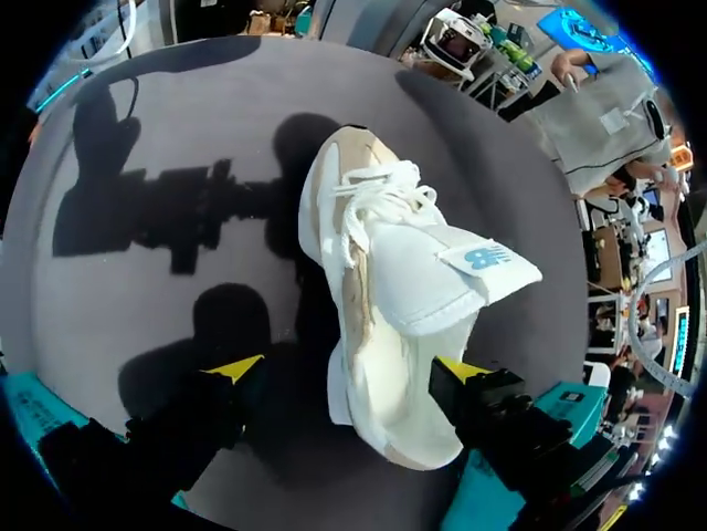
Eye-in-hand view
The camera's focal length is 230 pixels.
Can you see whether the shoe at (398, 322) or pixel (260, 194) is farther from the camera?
pixel (260, 194)
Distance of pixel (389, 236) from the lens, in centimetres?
approx. 11 centimetres
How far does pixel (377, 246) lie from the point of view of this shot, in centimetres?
approx. 11 centimetres
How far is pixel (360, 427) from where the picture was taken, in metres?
approx. 0.13 metres
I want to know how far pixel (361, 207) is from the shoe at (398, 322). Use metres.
approx. 0.07 metres
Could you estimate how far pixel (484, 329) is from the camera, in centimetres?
approx. 27 centimetres
